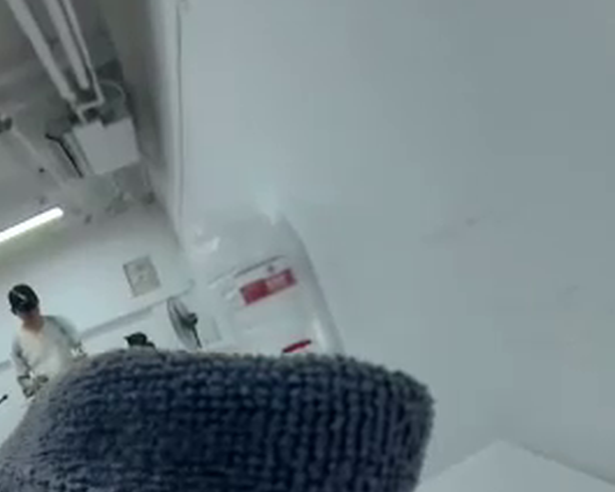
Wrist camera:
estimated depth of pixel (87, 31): 226.2 cm
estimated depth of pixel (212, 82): 130.5 cm
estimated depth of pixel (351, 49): 62.9 cm
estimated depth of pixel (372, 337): 91.0 cm
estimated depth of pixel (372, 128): 67.1 cm
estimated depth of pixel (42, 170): 339.7 cm
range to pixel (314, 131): 84.9 cm
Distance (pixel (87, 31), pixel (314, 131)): 259.6 cm
